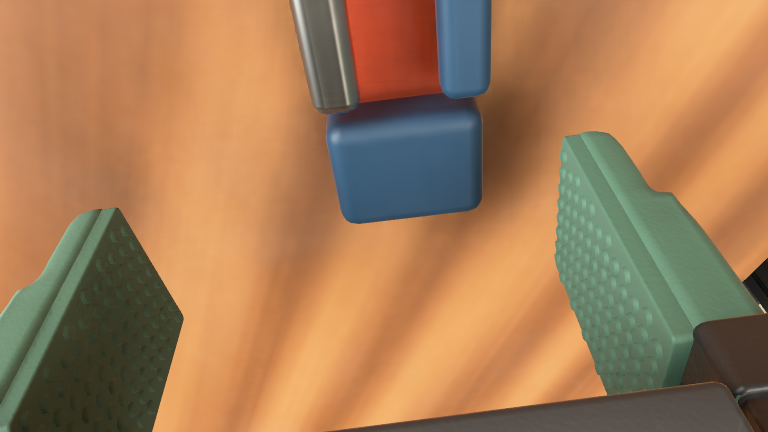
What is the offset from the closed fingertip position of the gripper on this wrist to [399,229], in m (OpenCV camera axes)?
(0.012, -0.001, 0.036)

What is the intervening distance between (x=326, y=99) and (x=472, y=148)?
0.109 ft

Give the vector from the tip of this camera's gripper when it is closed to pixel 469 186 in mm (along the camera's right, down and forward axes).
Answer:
(27, -11, -3)

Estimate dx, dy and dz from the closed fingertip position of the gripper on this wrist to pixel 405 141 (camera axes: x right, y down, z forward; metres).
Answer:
(0.012, -0.020, -0.012)

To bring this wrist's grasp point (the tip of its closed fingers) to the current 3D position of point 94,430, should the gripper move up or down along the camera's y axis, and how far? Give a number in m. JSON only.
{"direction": "down", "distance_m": 0.034}

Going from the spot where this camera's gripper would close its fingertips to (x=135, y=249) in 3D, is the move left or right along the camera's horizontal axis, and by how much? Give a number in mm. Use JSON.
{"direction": "left", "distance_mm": 48}

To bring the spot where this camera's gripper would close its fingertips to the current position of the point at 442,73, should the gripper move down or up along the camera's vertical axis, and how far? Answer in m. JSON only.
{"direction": "up", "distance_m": 0.032}

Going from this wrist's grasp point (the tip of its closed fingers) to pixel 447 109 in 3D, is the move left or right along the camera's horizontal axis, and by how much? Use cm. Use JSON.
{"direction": "right", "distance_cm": 2.1}

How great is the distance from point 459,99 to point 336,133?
0.027 m

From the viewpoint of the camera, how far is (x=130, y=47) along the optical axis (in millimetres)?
128

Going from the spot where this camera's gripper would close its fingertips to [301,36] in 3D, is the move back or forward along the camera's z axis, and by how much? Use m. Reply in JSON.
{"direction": "back", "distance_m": 0.029}

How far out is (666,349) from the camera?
0.079 m

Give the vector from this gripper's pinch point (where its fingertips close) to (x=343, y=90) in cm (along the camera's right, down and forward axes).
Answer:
(0.0, -2.9, -2.2)

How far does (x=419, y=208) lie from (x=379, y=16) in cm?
4.3

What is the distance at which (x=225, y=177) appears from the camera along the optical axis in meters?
0.152

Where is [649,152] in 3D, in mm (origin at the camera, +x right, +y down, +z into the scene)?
(72, -17, 154)

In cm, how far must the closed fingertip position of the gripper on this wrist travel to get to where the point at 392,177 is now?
1.7

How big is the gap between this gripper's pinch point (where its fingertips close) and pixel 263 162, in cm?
3.6

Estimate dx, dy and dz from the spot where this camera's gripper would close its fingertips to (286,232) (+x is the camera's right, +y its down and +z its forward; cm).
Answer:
(-2.1, 0.0, 3.5)

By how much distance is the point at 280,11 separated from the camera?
12.4cm
